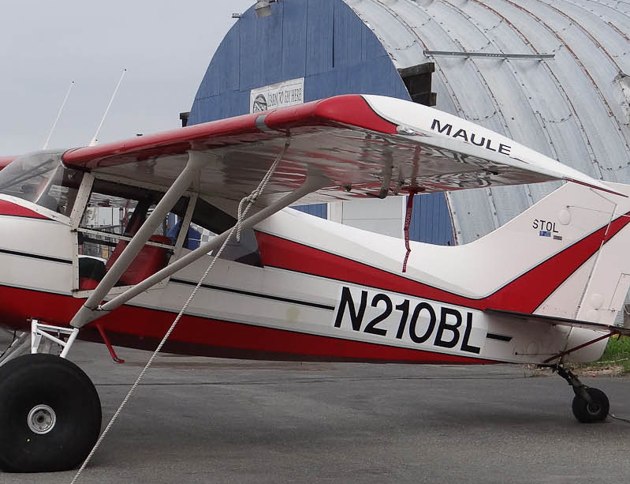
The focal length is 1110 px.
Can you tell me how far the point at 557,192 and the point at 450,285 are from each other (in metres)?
1.70

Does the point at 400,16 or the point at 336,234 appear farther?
the point at 400,16

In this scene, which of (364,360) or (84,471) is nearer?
(84,471)

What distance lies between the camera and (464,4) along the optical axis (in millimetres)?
23706

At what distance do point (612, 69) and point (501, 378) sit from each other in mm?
7970

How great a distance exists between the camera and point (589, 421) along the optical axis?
11248 millimetres

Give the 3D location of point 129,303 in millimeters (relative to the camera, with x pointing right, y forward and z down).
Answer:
(-1558, 9263, 517)

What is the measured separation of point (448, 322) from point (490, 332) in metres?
0.50

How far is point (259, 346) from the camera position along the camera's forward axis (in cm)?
990

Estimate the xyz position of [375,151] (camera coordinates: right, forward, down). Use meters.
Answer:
(0.42, 7.76, -0.63)

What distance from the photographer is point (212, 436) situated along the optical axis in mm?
10174

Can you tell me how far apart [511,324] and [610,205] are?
5.54 feet

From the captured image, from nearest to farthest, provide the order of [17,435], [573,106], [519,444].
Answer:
[17,435], [519,444], [573,106]

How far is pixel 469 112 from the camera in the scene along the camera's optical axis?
19.7 metres

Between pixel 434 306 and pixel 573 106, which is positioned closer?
pixel 434 306

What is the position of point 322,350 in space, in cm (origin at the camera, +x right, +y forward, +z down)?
(6, 1009, 98)

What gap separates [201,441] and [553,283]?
388 cm

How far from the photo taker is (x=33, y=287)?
29.0 ft

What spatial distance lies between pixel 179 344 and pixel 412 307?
2235 millimetres

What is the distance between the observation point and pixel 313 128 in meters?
7.06

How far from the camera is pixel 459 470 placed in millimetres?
8640

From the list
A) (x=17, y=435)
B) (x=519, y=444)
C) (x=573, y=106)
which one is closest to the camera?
(x=17, y=435)

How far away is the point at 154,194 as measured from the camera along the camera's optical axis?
30.7 feet
